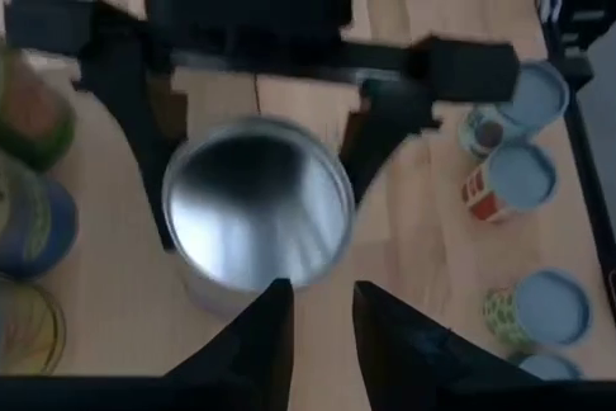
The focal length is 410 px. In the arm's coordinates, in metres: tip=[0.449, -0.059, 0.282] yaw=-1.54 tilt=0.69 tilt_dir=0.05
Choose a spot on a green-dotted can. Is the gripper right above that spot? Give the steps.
Green-dotted can: at (536, 311)
Where the gripper would land: (310, 356)
Gap right in the image: about 0.185 m
Gap up in the image: about 0.031 m
Image right, in the arm's axes = (cos(yaw), sin(yaw)) = (cos(-1.54), sin(-1.54)) = (0.031, -1.000)
Image up, in the arm's axes = (-sin(yaw), cos(yaw)) = (1.000, 0.031)
Move = gap right * image right + gap up * image up = 0.185 * (0.031, -1.000) + 0.031 * (1.000, 0.031) = (0.037, -0.184) m
New position = tip + move = (0.449, -0.059) + (0.037, -0.184) = (0.486, -0.243) m
Length of the move = sqrt(0.037^2 + (-0.184)^2) = 0.188 m
Lined up (within 0.02 m)? 0.188 >= 0.02, so no
